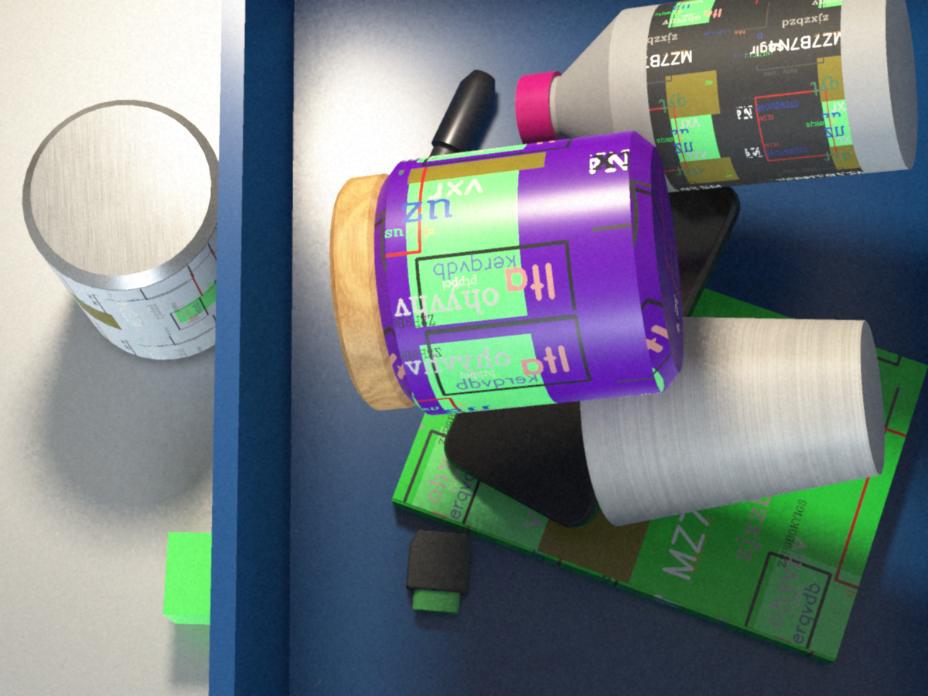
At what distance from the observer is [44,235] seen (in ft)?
2.20

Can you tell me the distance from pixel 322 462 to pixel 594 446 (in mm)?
162

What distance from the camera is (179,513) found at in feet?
2.48

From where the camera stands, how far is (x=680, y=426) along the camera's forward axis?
628 millimetres

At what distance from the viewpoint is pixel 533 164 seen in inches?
23.07

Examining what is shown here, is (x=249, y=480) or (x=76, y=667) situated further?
(x=76, y=667)

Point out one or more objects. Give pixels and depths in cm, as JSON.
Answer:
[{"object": "plug", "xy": [438, 571], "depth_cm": 73.6}]

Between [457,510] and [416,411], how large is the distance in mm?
49

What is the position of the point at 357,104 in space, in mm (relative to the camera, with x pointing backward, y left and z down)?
(-799, 46, -105)

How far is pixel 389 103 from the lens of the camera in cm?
79.9

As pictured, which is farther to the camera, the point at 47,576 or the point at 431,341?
the point at 47,576

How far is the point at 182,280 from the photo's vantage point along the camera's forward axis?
683mm

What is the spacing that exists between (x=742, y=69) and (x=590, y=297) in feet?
0.40

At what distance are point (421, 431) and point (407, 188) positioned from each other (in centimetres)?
17.8

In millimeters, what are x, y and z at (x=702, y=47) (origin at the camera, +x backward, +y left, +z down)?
(-646, -83, -105)

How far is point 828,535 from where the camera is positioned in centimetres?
73.6

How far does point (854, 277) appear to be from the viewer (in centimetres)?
77.7

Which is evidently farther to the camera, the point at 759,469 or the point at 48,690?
the point at 48,690
